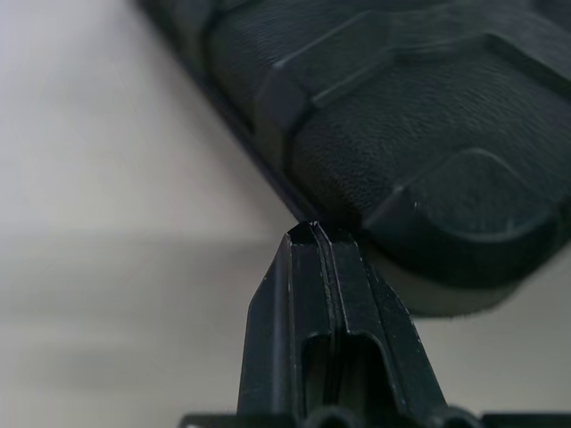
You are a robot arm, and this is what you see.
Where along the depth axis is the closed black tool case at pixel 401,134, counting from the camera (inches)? Depth: 3.2 in.
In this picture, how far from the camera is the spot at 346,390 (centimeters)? About 6.3 cm.
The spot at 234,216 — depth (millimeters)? It's about 125 mm away.
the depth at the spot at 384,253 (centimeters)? Estimated at 7.7 cm.
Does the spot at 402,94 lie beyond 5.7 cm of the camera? Yes.
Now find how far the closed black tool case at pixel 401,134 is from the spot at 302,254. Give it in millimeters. Roughly 37 mm in a straight line.
